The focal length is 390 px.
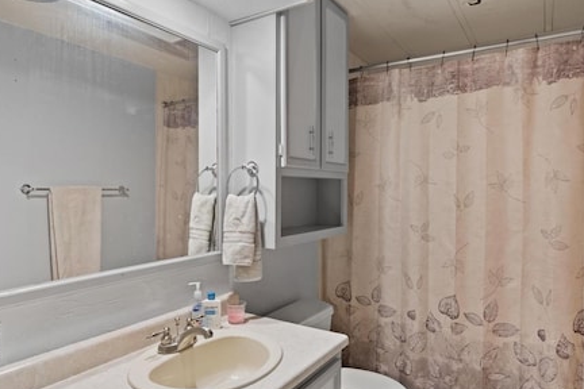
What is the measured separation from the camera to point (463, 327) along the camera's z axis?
6.81 feet

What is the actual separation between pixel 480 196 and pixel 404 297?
69cm

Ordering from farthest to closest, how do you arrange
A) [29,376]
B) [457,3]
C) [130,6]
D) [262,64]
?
[457,3], [262,64], [130,6], [29,376]

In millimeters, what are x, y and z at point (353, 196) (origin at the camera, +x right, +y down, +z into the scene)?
(366, 13, 2356)

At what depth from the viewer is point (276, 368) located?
115 centimetres

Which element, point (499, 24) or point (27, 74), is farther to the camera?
point (499, 24)

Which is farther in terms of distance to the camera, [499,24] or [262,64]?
[499,24]

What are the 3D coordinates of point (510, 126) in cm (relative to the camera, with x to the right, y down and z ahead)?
(108, -34, 197)

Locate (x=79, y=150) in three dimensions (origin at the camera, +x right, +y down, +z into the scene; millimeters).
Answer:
(-656, -135, 1192)

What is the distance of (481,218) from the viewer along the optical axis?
6.67ft

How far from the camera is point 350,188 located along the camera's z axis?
7.74 ft

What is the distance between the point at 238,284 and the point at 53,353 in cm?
80

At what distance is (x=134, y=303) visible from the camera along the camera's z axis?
1.29 metres

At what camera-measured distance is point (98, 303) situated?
1.19m

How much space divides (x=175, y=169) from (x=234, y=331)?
648 mm

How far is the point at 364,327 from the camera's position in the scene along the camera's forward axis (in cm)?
235

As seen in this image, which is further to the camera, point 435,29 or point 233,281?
point 435,29

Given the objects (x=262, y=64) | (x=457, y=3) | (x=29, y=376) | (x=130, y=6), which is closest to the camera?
(x=29, y=376)

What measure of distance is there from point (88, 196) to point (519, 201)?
1.90 metres

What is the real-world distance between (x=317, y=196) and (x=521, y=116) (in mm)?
1121

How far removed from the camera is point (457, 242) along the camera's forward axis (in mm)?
2085

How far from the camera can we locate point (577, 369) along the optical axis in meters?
1.86

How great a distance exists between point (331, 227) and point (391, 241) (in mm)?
356
